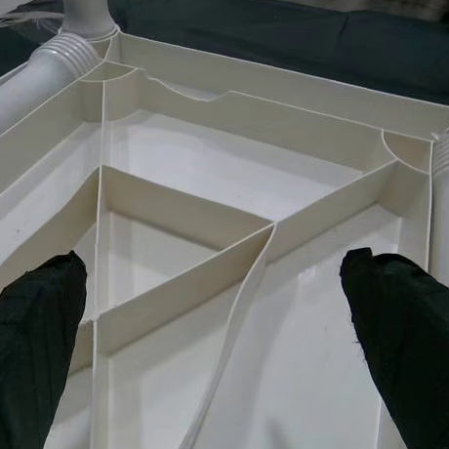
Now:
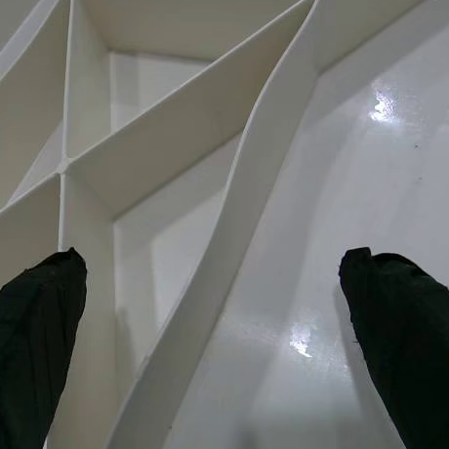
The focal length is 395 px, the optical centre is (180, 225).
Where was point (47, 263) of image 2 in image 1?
on the gripper
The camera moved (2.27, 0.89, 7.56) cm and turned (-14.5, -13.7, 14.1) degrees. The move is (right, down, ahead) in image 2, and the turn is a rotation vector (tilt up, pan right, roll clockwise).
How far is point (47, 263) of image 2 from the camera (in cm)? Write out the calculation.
Same point in image 1: it moves with the camera, so can't triangulate
Depth ≈ 9.6 cm
